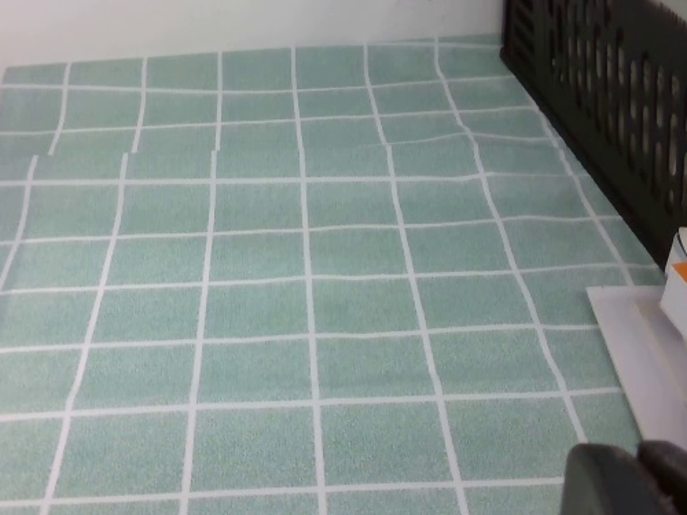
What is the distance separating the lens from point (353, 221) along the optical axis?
1.394 feet

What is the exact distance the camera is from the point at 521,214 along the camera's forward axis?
42.9 centimetres

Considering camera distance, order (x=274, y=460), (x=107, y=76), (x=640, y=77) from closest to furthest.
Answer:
(x=274, y=460) < (x=640, y=77) < (x=107, y=76)

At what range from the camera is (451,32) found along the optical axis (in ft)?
1.93

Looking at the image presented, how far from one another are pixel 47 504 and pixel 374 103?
0.33 metres

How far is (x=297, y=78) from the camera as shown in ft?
1.82

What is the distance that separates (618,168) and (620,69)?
48 mm

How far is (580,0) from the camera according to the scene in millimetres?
445

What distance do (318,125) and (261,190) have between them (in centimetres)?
8.4

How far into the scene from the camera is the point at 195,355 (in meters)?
0.35

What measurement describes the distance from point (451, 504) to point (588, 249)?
0.17 meters

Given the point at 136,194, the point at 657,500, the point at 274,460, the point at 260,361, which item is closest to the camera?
the point at 657,500

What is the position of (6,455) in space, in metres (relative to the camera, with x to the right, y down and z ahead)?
(-0.127, 0.075, 0.309)

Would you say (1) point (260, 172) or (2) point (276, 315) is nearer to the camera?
(2) point (276, 315)

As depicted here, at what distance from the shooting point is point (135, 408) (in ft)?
1.07

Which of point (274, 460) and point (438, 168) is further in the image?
point (438, 168)

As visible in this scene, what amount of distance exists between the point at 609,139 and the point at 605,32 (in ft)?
0.17

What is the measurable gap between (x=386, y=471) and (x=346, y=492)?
0.02m

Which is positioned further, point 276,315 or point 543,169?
point 543,169

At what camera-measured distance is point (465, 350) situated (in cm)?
35.2

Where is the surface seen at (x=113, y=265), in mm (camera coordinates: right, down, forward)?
(-111, 4, 398)

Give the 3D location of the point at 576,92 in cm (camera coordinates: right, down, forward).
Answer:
(12.6, -8.9, 46.7)

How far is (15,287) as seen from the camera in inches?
15.17
